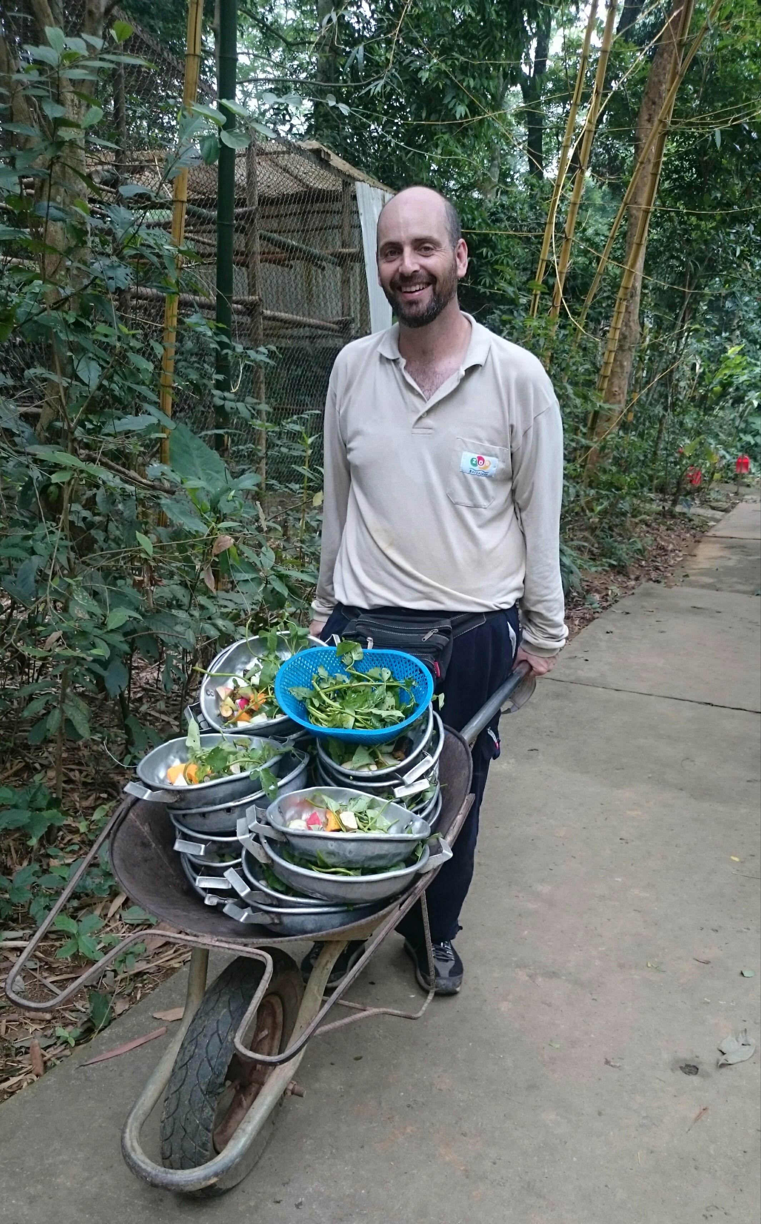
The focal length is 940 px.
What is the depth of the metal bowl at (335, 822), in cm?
156.7
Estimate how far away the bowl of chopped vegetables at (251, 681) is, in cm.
194.8
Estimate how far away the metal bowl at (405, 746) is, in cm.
175.3
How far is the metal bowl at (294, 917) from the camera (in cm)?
159.6
